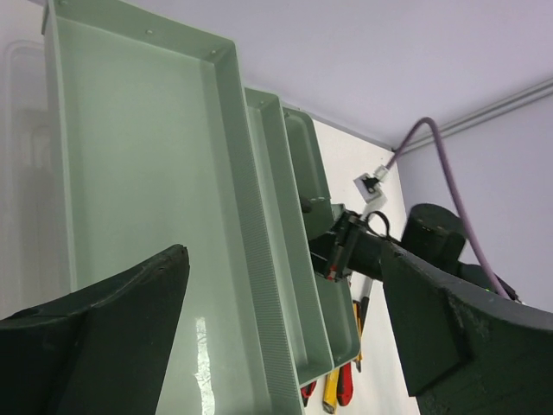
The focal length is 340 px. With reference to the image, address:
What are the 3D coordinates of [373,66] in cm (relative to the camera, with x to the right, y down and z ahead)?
(18.8, -28.7, 67.9)

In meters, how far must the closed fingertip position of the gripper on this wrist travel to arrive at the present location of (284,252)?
0.317

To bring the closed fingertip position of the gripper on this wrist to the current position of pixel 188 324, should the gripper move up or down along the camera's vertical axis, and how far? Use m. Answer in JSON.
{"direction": "down", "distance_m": 0.079}

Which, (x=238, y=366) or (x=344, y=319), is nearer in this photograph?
(x=238, y=366)

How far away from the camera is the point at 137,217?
0.278 m

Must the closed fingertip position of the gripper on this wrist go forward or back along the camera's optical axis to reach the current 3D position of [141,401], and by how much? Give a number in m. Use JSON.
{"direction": "back", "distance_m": 0.048}

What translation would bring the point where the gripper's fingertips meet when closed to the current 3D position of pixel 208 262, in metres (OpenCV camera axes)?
(-0.067, 0.031, 0.160)

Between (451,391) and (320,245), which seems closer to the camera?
(451,391)

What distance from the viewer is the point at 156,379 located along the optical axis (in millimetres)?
113

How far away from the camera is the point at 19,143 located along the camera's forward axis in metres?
0.392

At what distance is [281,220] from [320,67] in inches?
14.31

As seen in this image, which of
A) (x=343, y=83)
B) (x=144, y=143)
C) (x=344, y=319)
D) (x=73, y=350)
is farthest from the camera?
(x=343, y=83)

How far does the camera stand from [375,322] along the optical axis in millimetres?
768

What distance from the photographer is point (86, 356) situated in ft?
0.243

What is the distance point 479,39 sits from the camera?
24.72 inches

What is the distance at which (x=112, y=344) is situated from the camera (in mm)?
85

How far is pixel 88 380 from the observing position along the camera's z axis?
0.074m

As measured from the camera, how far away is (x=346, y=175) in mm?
846

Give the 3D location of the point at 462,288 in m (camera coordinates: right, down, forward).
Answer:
(0.050, 0.022, 0.092)

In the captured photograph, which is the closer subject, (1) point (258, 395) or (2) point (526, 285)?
(1) point (258, 395)

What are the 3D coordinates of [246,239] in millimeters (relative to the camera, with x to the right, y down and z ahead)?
(-34, 31, 336)

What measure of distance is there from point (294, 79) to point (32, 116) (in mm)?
465

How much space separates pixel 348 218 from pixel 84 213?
321mm

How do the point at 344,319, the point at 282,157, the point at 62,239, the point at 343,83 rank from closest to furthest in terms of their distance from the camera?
the point at 62,239, the point at 282,157, the point at 344,319, the point at 343,83

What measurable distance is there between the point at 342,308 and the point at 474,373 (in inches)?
20.27

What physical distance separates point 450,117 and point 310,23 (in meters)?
0.567

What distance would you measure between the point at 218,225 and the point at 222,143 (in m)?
0.088
